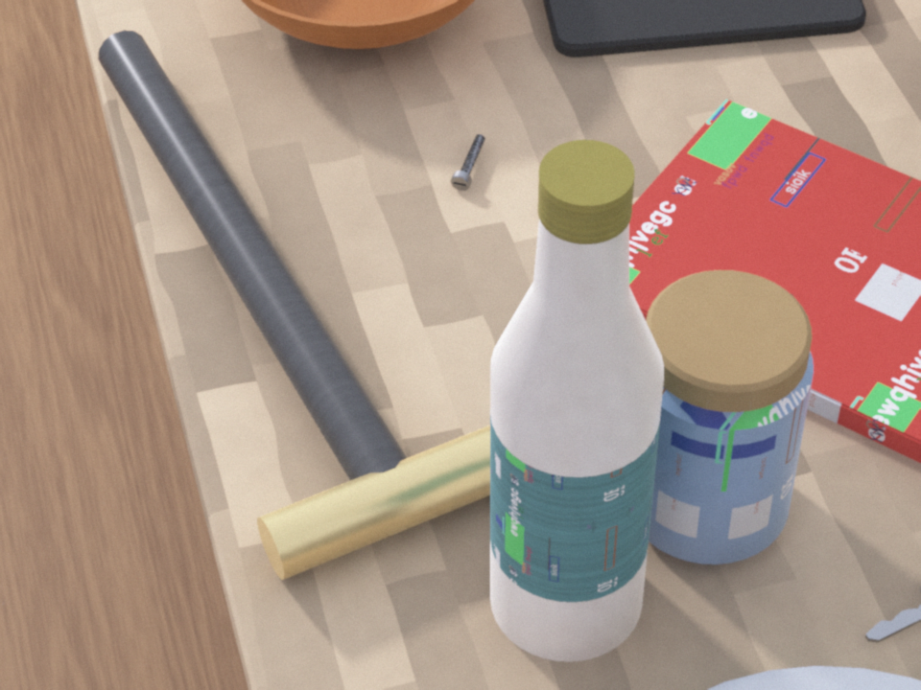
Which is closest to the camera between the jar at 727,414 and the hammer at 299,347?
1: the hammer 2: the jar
2: the jar
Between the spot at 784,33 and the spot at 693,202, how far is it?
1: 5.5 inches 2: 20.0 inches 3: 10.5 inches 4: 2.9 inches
1: 5.5 inches
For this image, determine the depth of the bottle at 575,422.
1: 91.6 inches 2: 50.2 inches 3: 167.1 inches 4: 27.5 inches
4: 27.5 inches
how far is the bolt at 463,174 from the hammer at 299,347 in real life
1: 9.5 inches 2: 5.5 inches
2: 5.5 inches
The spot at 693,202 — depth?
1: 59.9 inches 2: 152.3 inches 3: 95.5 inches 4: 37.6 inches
4: 37.6 inches
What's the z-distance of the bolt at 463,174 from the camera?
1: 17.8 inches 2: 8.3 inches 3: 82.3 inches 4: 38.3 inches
4: 38.3 inches
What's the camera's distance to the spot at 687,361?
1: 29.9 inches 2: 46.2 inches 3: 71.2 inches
1: 29.9 inches
